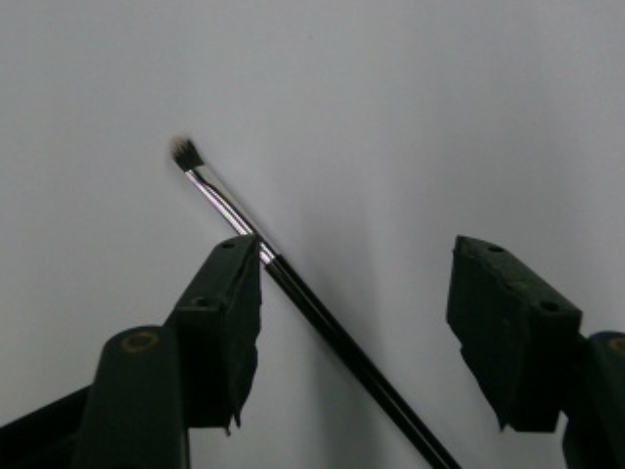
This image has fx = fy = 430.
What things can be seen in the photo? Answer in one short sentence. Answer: A thin brush lies on a plain pale surface, with two dark gripper fingers in the foreground.
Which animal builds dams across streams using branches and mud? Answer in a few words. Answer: The beaver
Guess how far the thin black brush at [291, 280] is from the lens. (Unit: centimeters) No need to be exact. Number only. Answer: 14
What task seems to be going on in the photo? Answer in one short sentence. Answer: A gripper seems to be getting ready to pick something up from a surface.
From this vantage point, how far off is pixel [165, 210] (centimeters)? No need to be exact. Number only. Answer: 14
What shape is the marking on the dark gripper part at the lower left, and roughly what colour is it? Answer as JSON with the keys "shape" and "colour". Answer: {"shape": "ring", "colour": "brown"}
